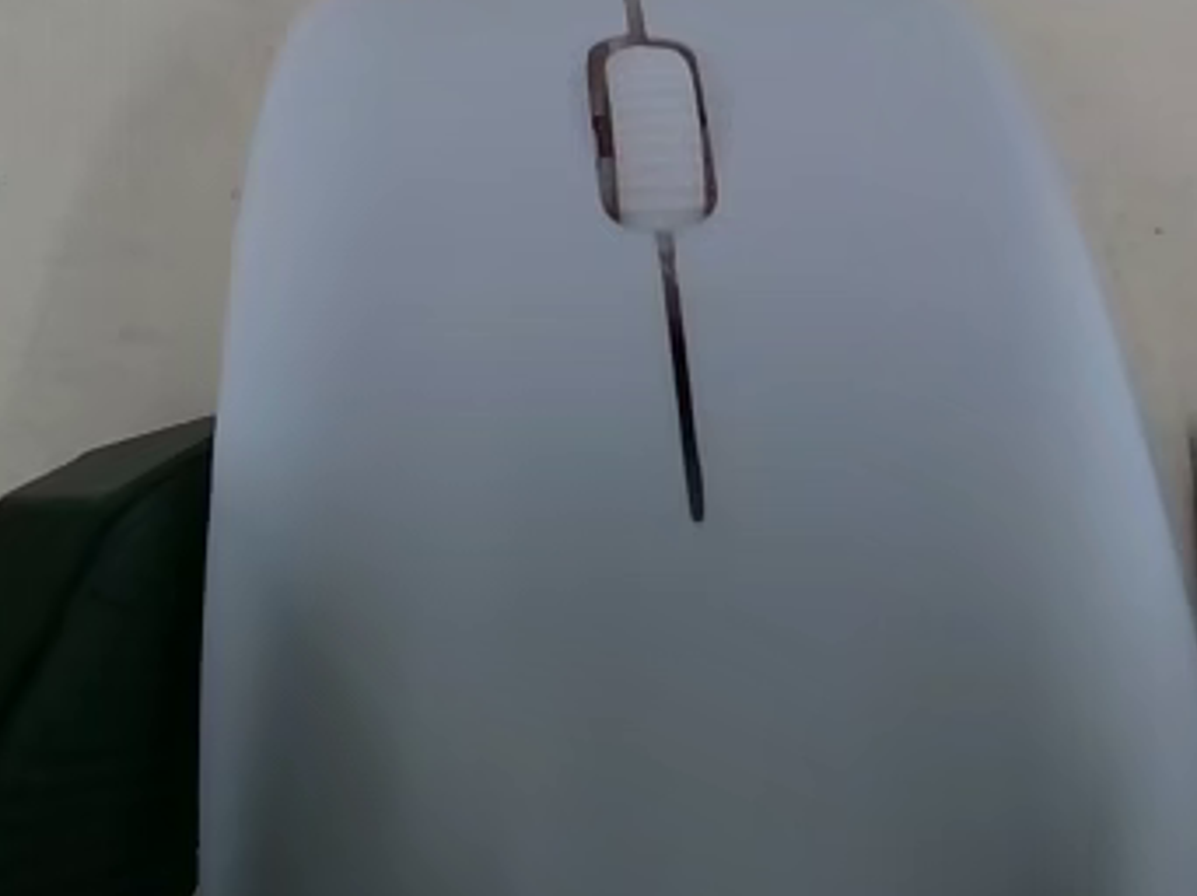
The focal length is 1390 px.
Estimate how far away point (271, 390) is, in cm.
8.4
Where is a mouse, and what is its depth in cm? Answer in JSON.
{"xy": [712, 743], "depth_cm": 7.2}
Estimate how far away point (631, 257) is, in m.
0.087
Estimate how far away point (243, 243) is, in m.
0.095
